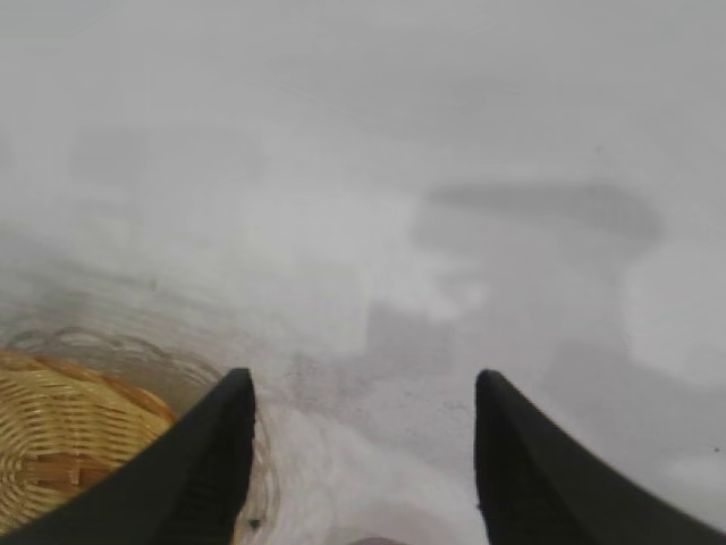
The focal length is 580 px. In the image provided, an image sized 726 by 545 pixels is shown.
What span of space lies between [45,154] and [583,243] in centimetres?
24.3

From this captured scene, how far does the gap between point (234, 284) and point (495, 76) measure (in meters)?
0.13

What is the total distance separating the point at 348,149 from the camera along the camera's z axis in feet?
0.77

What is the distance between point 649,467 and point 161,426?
6.75 inches

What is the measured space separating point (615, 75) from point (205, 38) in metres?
0.17

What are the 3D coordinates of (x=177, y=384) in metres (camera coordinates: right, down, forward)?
(-0.081, 0.053, 0.250)

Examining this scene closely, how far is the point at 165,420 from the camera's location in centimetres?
20.8

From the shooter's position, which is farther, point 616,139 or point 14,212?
point 14,212

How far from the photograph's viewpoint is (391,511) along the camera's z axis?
22.2cm

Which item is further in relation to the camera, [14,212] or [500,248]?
[14,212]

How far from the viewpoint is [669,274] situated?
0.654ft

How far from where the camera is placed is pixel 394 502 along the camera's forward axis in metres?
0.22

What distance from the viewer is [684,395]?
196 millimetres

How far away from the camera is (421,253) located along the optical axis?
0.735 ft

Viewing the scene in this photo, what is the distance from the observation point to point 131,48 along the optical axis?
10.56 inches

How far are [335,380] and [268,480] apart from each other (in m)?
0.05

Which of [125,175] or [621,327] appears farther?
[125,175]

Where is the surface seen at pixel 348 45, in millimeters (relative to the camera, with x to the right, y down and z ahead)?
(-7, -87, 238)

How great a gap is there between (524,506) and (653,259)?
138 mm

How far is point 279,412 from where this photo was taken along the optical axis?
0.775 ft

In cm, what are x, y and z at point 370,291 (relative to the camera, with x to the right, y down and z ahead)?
(0.1, 1.2, 22.9)
